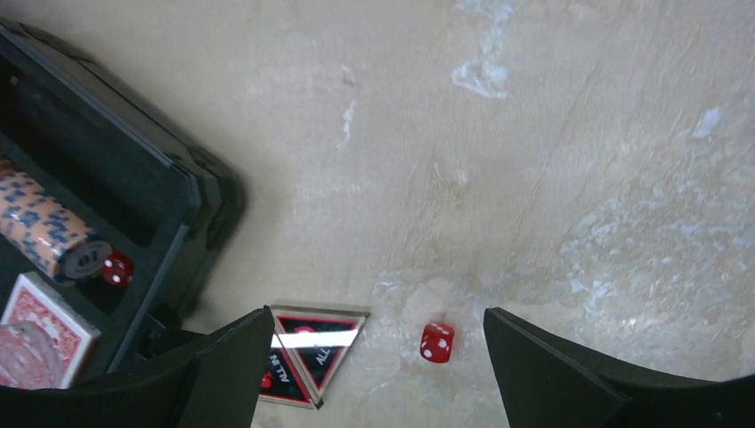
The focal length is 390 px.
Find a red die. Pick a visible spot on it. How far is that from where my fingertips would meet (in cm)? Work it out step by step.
Where the fingertips would meet: at (378, 314), depth ≈ 14.6 cm
Red die: at (436, 343), depth ≈ 21.7 cm
Forward = object depth - fingertip depth = 21.7 - 14.6 = 7.1 cm
Right of the fingertips ≈ 3.2 cm
Down from the fingertips ≈ 3.4 cm
Total distance = sqrt(forward^2 + right^2 + down^2) = sqrt(7.1^2 + 3.2^2 + 3.4^2) = 8.5 cm
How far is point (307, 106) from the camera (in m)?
0.244
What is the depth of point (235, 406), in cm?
10.6
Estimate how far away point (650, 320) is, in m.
0.202
